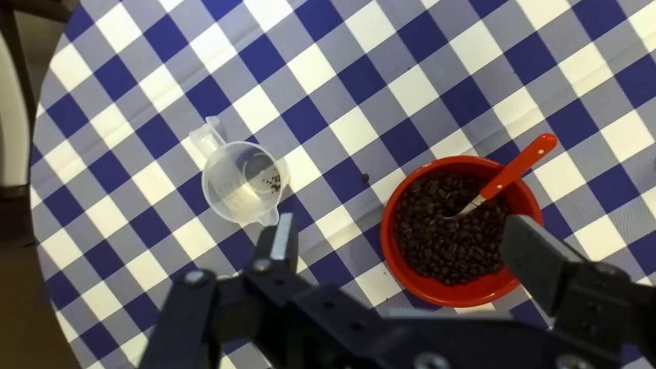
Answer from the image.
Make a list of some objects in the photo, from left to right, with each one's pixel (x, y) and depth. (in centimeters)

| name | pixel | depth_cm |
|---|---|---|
| clear plastic measuring cup | [241, 181] | 46.6 |
| blue white checkered tablecloth | [355, 96] | 43.6 |
| coffee bean | [450, 252] | 42.4 |
| red bowl | [487, 288] | 40.7 |
| spoon with orange handle | [544, 144] | 32.6 |

